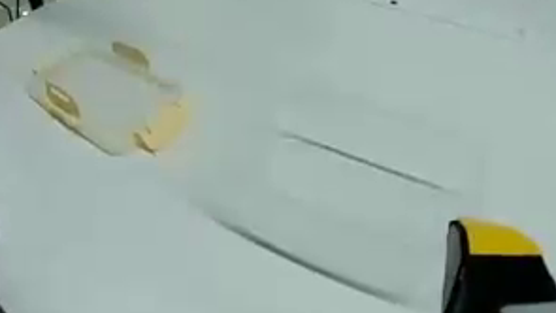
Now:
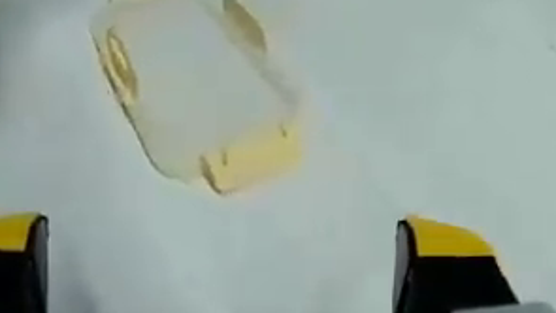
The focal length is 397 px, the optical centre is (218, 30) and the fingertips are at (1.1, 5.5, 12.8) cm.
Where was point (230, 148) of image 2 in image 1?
[148, 125]
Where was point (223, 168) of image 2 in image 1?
[149, 136]
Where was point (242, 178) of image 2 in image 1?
[163, 139]
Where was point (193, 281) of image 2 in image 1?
[147, 207]
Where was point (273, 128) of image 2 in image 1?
[169, 105]
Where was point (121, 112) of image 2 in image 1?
[71, 131]
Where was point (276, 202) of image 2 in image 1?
[188, 145]
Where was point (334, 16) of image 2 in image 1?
[192, 33]
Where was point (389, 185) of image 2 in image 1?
[261, 115]
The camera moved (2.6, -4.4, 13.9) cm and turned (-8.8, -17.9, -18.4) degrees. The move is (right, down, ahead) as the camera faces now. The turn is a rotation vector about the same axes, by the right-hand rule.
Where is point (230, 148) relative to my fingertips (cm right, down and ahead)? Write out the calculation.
In image 1: (148, 125)
Lens distortion: small
Corrected for the turn = (148, 125) rotated by (8.8, 17.9, 18.4) degrees = (255, 56)
Parallax in y = 56 - 148 = -92 px
Pixels from centre = 56 - 30 = 26 px
Depth = (focal length × move down - pixels from centre × move ahead) / parallax = (397 × (-4.4) - 26 × 13.9) / (-92) = (-1746.8 - 361.4) / (-92) = -2108.2 / (-92) = 22.9 cm
Right of the camera ≈ 0.8 cm
Down from the camera ≈ 7.0 cm
From the fingertips = (right, down, depth) - fingertips = (0.8, 7.0, 22.9) - (1.1, 5.5, 12.8) = (-0.3, 1.5, 10.1) cm
Between the fingers? no
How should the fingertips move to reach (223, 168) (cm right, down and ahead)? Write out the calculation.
In image 1: (149, 136)
Lens distortion: small
Corrected for the turn = (149, 136) rotated by (8.8, 17.9, 18.4) degrees = (253, 66)
Parallax in y = 66 - 168 = -102 px
Pixels from centre = 66 - 30 = 36 px
Depth = (focal length × move down - pixels from centre × move ahead) / parallax = (397 × (-4.4) - 36 × 13.9) / (-102) = (-1746.8 - 500.4) / (-102) = -2247.2 / (-102) = 22.0 cm
Right of the camera ≈ 0.3 cm
Down from the camera ≈ 8.1 cm
From the fingertips = (right, down, depth) - fingertips = (0.3, 8.1, 22.0) - (1.1, 5.5, 12.8) = (-0.8, 2.6, 9.2) cm
Between the fingers? no
